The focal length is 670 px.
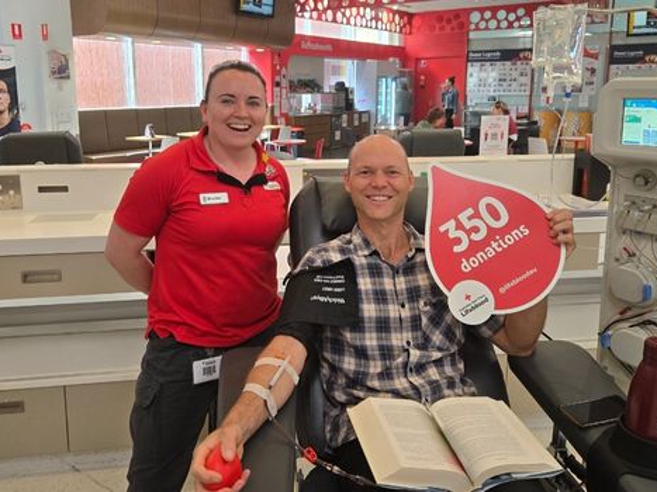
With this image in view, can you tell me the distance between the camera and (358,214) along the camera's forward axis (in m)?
1.79

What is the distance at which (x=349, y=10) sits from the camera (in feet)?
44.6

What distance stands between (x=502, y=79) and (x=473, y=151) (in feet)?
27.0

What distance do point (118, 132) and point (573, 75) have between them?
7597 millimetres

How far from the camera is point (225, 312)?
1.70 m

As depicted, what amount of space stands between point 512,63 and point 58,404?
13.2 meters

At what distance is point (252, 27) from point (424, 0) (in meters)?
3.67

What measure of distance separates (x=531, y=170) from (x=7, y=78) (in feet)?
17.2

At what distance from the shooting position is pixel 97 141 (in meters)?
9.16

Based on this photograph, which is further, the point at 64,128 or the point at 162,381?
the point at 64,128

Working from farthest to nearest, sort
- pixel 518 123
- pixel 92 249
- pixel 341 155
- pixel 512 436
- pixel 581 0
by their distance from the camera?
pixel 341 155 → pixel 581 0 → pixel 518 123 → pixel 92 249 → pixel 512 436

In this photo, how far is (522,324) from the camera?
1.66 m

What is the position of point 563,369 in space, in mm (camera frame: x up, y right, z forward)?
(-305, 582, 1666)

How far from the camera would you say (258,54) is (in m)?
11.6

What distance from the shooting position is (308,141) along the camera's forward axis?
12490 millimetres

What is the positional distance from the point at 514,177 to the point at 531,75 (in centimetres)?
1119

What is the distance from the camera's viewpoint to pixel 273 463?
4.25 ft

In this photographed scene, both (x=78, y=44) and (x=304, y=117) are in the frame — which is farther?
(x=304, y=117)

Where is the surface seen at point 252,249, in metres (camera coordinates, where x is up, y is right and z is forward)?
(-0.01, -0.19, 1.68)

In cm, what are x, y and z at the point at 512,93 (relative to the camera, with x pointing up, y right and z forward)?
(322, 389, 1419)

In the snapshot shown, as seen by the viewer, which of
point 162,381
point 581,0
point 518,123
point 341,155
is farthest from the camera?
point 341,155

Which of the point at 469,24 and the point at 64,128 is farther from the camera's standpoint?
the point at 469,24

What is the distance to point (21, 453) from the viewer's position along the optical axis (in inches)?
98.9
